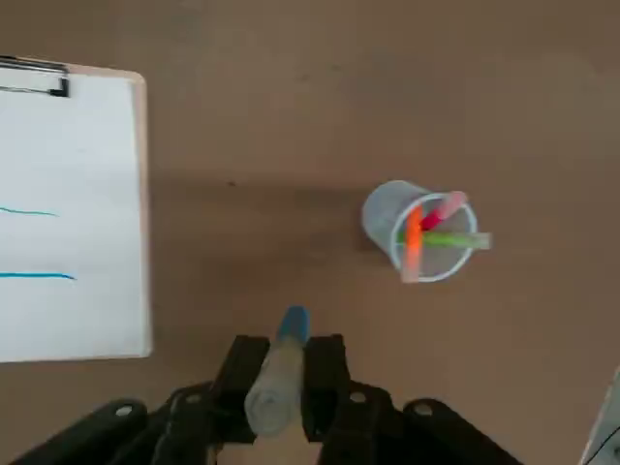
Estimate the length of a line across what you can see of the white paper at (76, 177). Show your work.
Physical size ~ 31.0 cm
Endpoints: (76, 65), (76, 359)
Apparent size = 359 - 65 = 294 px
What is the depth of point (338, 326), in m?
0.48
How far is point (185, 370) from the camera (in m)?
0.45
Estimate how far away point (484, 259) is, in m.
0.49
